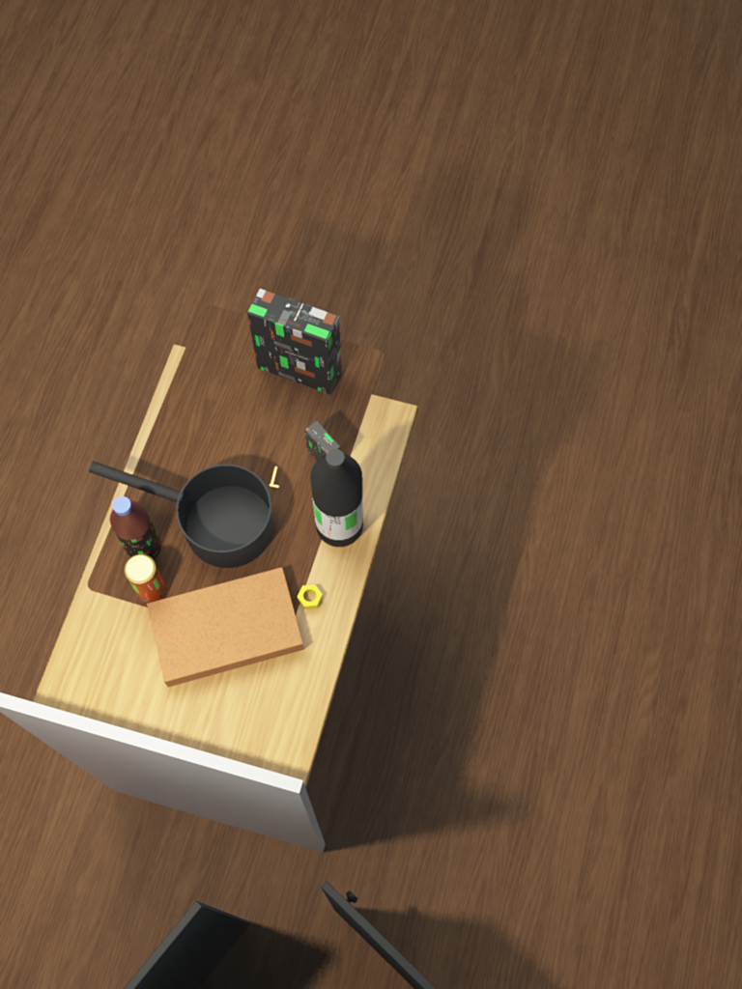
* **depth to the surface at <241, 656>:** 203 centimetres
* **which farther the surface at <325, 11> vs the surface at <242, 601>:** the surface at <325, 11>
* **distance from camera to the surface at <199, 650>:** 203 centimetres
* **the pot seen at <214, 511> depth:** 217 centimetres
